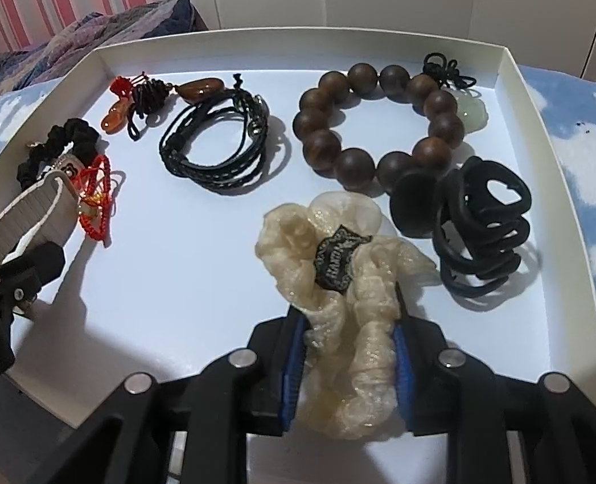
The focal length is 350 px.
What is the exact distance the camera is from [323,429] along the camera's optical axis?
0.320ft

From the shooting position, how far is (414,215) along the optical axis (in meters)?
0.13

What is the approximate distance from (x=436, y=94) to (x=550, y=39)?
941 millimetres

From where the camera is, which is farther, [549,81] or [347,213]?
[549,81]

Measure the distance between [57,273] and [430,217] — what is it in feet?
0.57

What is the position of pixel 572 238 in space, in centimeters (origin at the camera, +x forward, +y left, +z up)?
(10.3, -10.2, -0.2)

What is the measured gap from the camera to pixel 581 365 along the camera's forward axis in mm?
84

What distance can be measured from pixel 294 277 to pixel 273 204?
2.32 inches

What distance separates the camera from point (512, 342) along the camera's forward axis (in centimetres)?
11.5

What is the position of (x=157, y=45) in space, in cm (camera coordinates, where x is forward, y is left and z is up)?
(22.6, 11.5, 14.7)

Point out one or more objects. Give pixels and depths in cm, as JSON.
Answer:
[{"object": "tray", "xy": [530, 112], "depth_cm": 14.0}]

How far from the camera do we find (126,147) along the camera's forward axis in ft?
0.66

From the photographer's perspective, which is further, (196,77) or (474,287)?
(196,77)

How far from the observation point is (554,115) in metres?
0.17

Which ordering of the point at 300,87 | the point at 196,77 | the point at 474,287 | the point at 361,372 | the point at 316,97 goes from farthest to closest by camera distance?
1. the point at 196,77
2. the point at 300,87
3. the point at 316,97
4. the point at 474,287
5. the point at 361,372

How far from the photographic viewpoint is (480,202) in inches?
4.27

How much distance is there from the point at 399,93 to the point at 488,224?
0.12 m

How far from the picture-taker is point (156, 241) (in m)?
0.16
